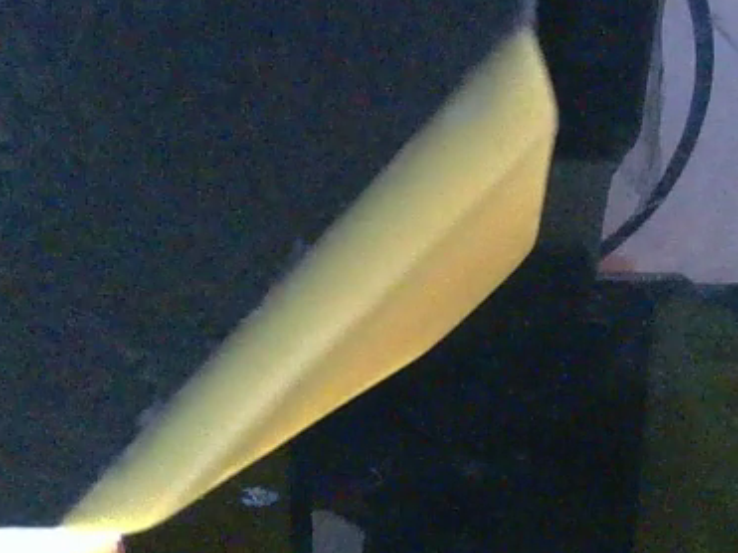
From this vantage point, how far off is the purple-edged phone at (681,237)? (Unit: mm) 79 millimetres
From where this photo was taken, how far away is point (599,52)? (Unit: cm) 7.3 centimetres
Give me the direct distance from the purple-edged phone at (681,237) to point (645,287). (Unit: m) 0.006 metres
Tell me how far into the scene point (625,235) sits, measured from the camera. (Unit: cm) 7.9 centimetres
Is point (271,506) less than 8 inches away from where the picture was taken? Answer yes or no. yes
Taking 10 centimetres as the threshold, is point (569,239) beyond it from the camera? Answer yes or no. no
